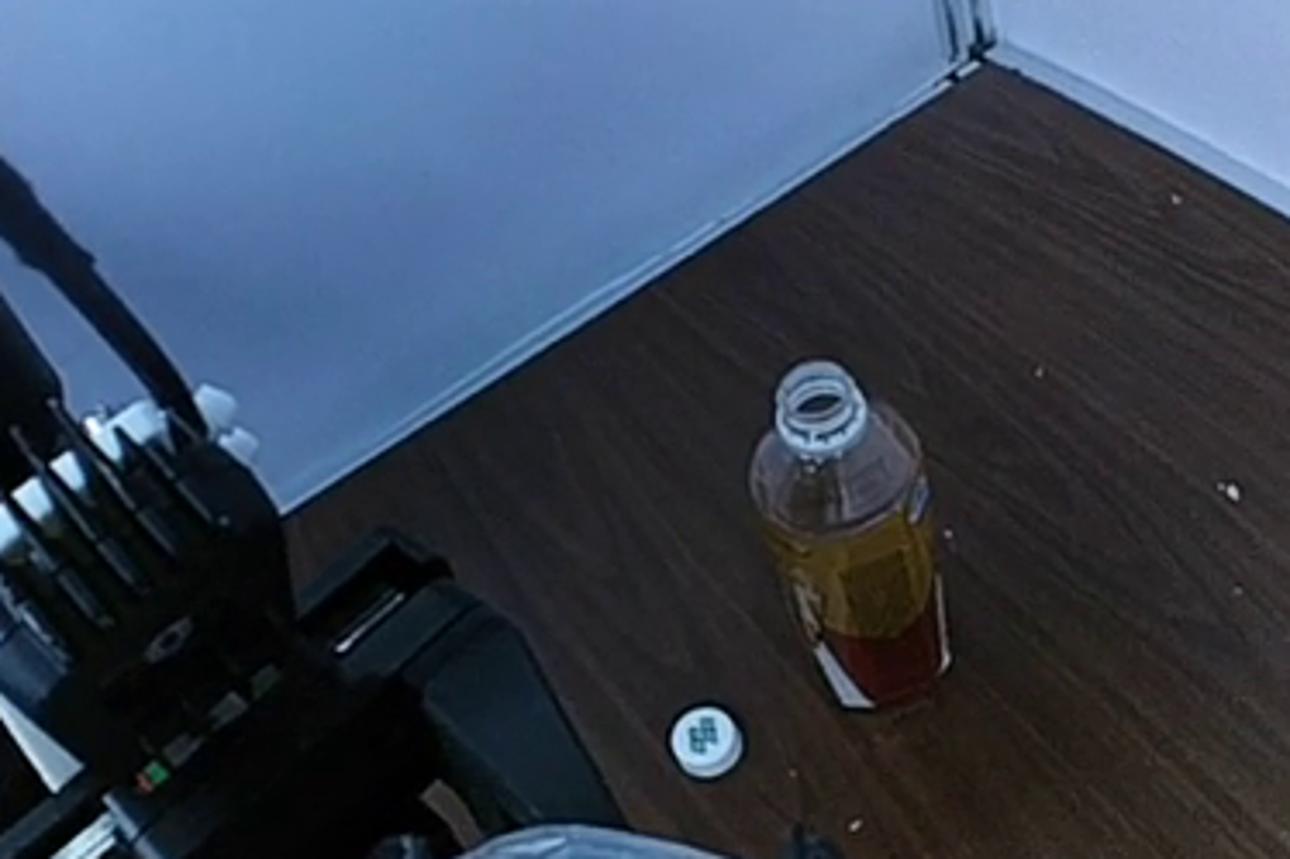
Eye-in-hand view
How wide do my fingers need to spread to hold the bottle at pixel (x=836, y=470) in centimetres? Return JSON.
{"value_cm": 6.0}
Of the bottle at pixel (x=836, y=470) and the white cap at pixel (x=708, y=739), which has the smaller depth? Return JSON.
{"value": "bottle"}
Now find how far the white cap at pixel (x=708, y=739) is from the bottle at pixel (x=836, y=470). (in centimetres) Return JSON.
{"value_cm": 17.1}
